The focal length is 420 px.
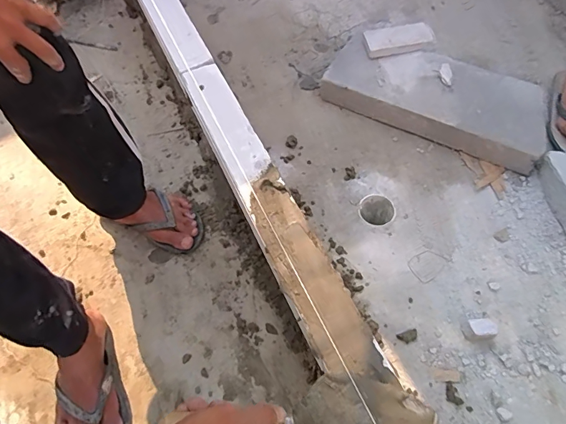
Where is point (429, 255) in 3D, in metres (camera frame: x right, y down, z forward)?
(0.297, 0.088, 0.829)

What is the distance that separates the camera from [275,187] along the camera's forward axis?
0.685 meters

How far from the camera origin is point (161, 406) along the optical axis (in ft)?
2.447

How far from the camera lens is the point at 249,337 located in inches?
31.01

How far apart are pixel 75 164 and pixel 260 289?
1.319 feet

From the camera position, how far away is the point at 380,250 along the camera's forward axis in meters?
0.843

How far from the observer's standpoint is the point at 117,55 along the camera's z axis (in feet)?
3.979

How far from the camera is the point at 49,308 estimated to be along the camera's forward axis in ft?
2.246

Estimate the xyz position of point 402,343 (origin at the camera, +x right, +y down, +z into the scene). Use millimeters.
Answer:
(217, 238, 747)

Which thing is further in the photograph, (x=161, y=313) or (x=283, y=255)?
(x=161, y=313)

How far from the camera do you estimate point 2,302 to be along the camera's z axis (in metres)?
0.623

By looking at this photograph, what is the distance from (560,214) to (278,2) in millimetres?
955

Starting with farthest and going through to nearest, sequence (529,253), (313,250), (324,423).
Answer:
(529,253), (313,250), (324,423)

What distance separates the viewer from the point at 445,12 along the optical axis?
3.823 feet

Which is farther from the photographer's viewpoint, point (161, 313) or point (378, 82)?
point (378, 82)

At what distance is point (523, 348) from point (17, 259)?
0.848 meters

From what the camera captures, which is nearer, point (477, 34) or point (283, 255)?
point (283, 255)

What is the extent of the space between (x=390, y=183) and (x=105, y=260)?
638mm

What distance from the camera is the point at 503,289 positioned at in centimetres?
77.9

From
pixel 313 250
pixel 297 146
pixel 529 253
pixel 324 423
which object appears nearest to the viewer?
pixel 324 423

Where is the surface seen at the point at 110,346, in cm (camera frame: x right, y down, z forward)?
(-32.4, 25.5, 80.5)

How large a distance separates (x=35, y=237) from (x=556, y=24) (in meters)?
1.424

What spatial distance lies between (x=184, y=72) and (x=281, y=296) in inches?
18.87
